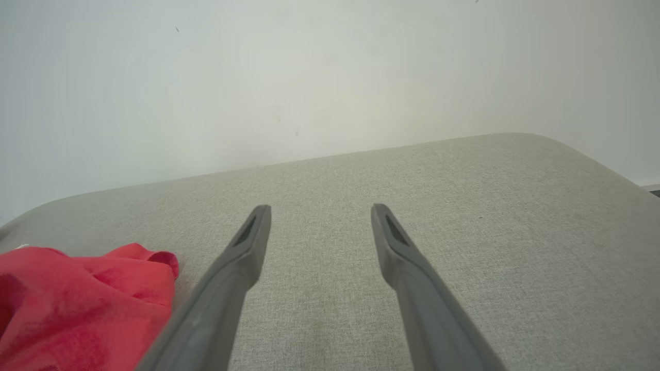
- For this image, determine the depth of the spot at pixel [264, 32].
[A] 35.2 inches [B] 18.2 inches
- [B]
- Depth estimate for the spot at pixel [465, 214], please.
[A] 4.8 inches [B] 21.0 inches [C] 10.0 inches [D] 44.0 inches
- [C]
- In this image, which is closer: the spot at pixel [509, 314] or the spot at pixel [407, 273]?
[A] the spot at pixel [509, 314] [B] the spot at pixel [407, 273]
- [B]
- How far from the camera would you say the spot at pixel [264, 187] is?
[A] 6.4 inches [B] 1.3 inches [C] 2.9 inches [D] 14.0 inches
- [D]
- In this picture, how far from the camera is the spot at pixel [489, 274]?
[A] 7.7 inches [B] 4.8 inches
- [A]
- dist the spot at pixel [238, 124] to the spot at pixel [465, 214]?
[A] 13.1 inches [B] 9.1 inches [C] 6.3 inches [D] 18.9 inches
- [D]
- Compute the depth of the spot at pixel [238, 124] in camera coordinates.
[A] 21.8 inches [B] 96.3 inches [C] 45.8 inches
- [A]
